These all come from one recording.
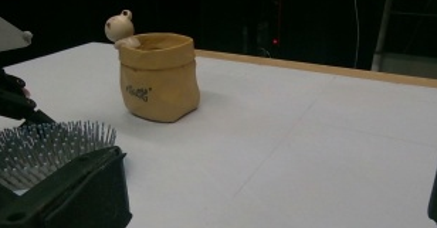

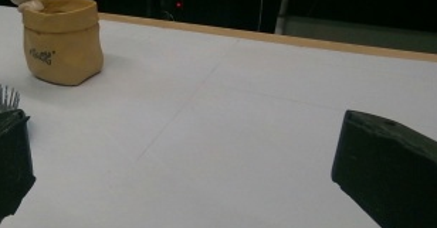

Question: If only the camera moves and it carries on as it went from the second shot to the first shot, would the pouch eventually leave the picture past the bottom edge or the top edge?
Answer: The bottom edge

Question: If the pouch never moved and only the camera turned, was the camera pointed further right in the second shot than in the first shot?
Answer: Yes

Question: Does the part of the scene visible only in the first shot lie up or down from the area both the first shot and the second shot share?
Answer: Up

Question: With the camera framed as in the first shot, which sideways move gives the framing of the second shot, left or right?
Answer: Right

